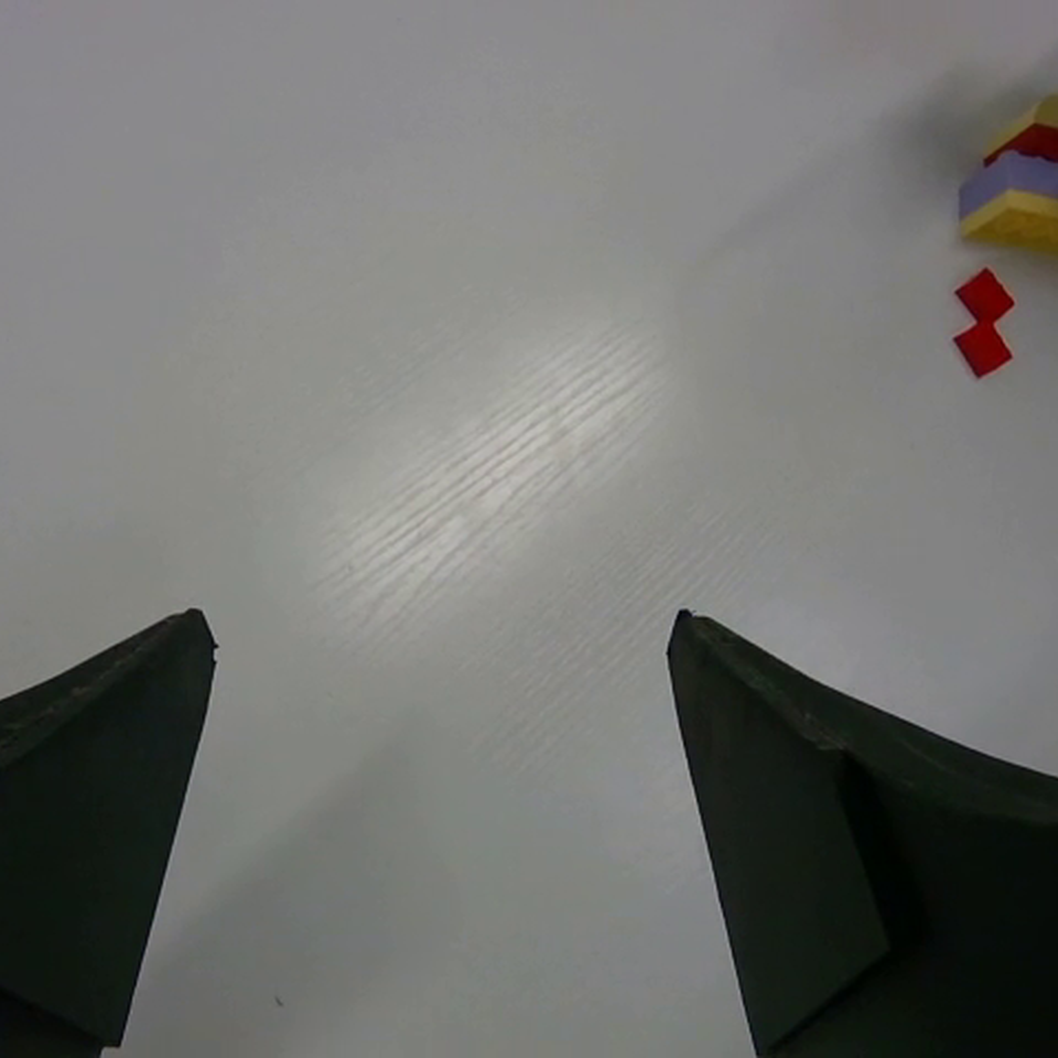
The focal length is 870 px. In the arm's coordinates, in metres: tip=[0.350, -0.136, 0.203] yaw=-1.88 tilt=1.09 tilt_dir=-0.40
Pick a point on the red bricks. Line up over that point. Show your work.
Red bricks: pixel (984, 314)
Where the gripper would land: (368, 682)
Error right in the image: about 0.300 m
Error up in the image: about 0.179 m
Image right, in the arm's axes = (cos(yaw), sin(yaw)) = (cos(-1.88), sin(-1.88)) = (-0.304, -0.953)
Image up, in the arm's axes = (-sin(yaw), cos(yaw)) = (0.953, -0.304)
Move = error right * image right + error up * image up = 0.300 * (-0.304, -0.953) + 0.179 * (0.953, -0.304) = (0.079, -0.340) m
Target = tip + move = (0.350, -0.136) + (0.079, -0.340) = (0.429, -0.476) m
Length of the move = sqrt(0.079^2 + (-0.340)^2) = 0.349 m
Lined up before moving (within 0.02 m)? 0.349 >= 0.02, so no
